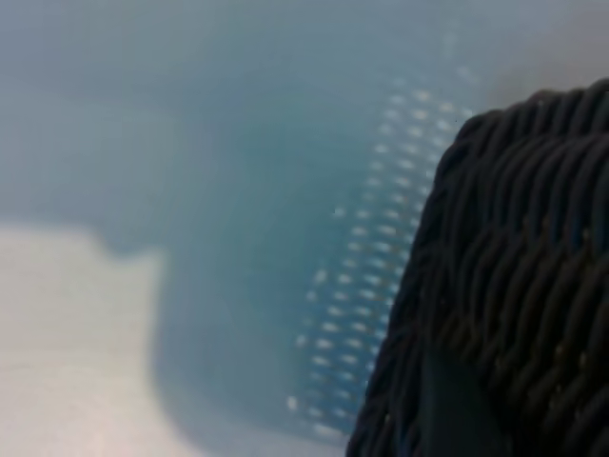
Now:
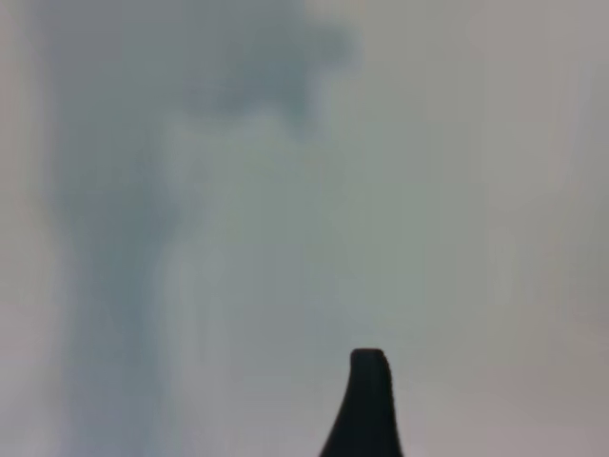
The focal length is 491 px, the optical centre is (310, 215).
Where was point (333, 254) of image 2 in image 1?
out of view
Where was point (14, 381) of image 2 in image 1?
out of view
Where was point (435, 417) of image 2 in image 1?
out of view
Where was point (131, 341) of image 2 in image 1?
out of view
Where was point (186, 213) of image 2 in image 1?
out of view
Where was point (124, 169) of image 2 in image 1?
out of view
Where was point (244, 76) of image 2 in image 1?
out of view
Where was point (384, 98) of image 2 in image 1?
out of view
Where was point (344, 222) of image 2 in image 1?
out of view
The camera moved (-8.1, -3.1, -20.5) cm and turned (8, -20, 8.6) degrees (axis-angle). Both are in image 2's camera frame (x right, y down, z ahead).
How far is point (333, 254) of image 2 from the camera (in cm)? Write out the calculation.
Same point in image 1: out of view, so can't triangulate
Estimated depth ≈ 31.6 cm
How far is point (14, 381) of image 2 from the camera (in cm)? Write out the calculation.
Same point in image 1: out of view, so can't triangulate
Estimated depth ≈ 30.0 cm
